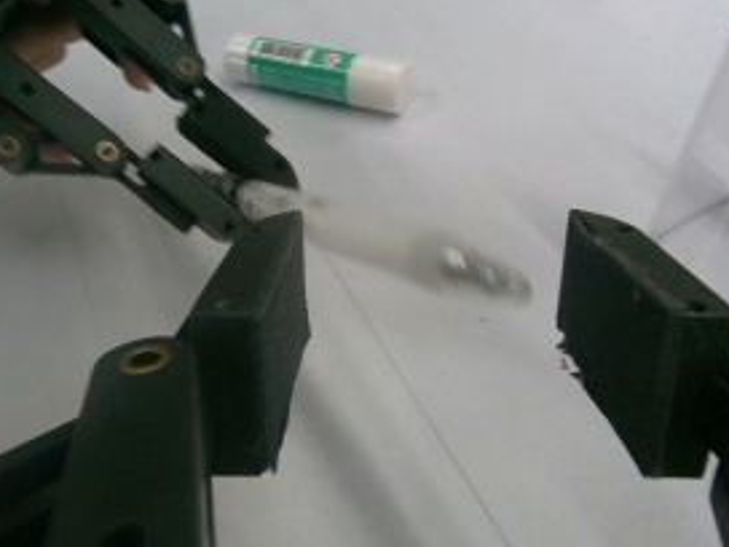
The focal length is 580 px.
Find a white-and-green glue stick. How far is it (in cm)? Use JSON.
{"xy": [317, 71], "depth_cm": 28.3}
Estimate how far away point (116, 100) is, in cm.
31.4
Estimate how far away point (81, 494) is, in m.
0.049
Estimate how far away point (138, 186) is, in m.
0.157
